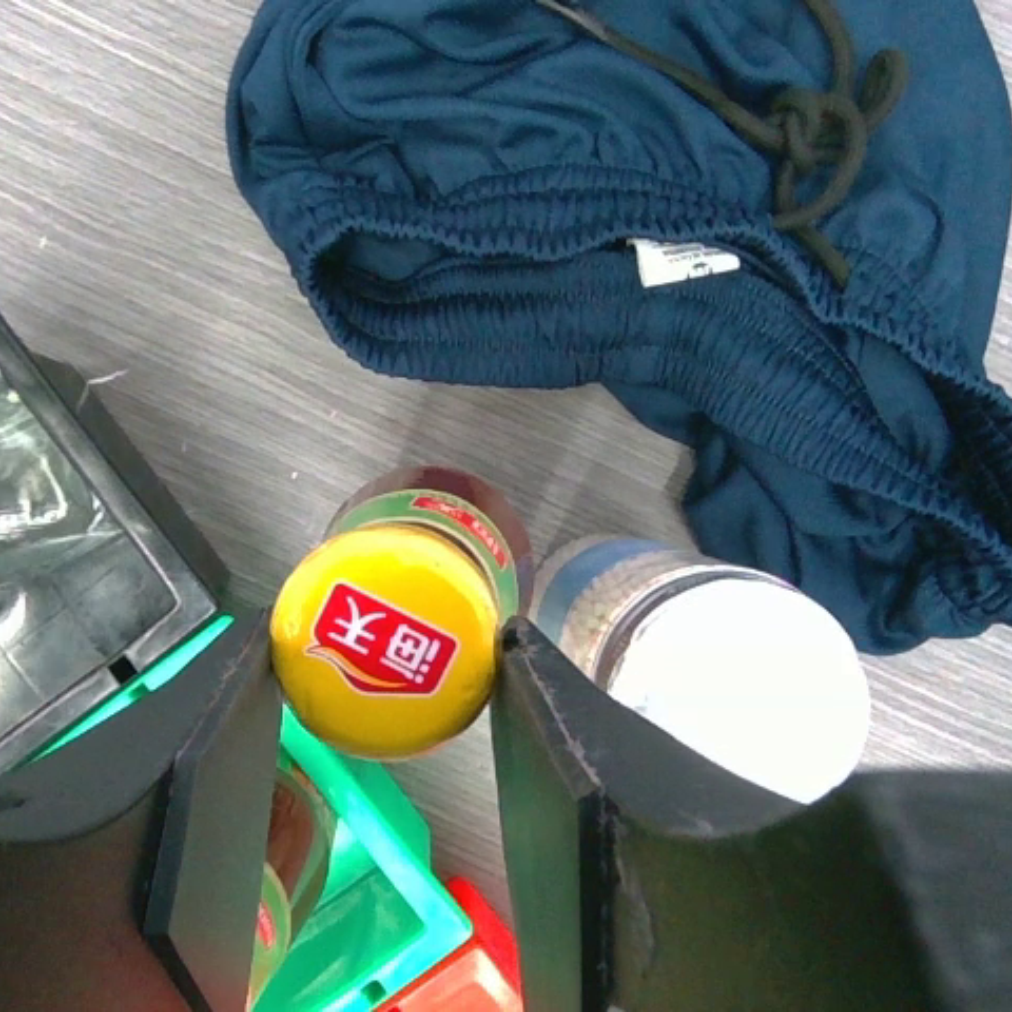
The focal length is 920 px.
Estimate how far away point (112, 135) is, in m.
0.34
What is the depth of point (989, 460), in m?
0.29
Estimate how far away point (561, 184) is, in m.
0.30
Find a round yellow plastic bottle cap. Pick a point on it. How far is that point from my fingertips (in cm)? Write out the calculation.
Where the fingertips would meet: pixel (381, 628), depth: about 14.9 cm
Round yellow plastic bottle cap: pixel (382, 627), depth: about 12.5 cm
Ahead = object depth - fingertip depth = 12.5 - 14.9 = -2.4 cm
Right of the fingertips: about 0.1 cm
Down from the fingertips: about -0.3 cm
Total distance = sqrt(ahead^2 + right^2 + down^2) = sqrt((-2.4)^2 + 0.1^2 + (-0.3)^2) = 2.4 cm
